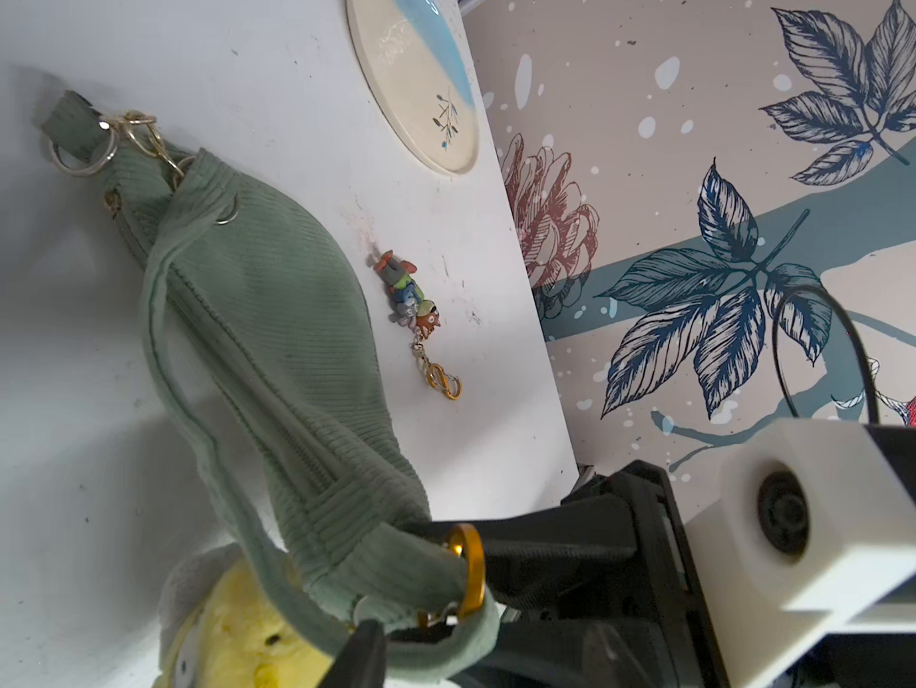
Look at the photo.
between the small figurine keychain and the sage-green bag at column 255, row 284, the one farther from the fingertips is the small figurine keychain.
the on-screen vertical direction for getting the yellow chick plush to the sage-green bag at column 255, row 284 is up
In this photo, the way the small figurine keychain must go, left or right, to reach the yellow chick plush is left.
